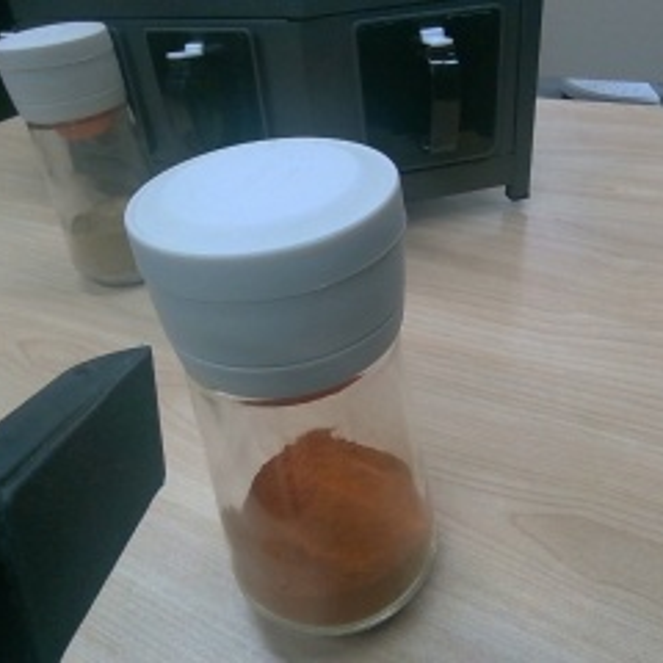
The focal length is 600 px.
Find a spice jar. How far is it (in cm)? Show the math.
Location: (56, 67)
Edges: (45, 169), (135, 134)
Span in the image = sqrt((135 - 45)^2 + (169 - 134)^2) = 97 px
Physical span: about 5.2 cm
Depth = focal length * physical span / span in the image = 600 * 5.2 / 97 = 32.2 cm
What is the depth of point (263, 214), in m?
0.12
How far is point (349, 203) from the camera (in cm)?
12.4
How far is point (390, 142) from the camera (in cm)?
36.0
